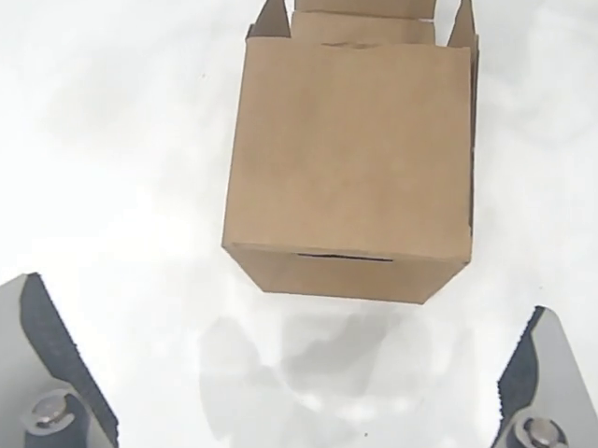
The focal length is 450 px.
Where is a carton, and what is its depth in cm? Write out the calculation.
Location: (352, 161)
Opposite edges: (235, 126), (474, 144)
Size in pixels = √((474 − 235)² + (144 − 126)²) = 240 px
Physical size ≈ 8.1 cm
Depth = focal length × physical size ÷ size in pixels = 450 × 8.1 ÷ 240 = 15.2 cm
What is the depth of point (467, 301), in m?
0.217
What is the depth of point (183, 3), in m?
0.262
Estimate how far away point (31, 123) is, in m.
0.253
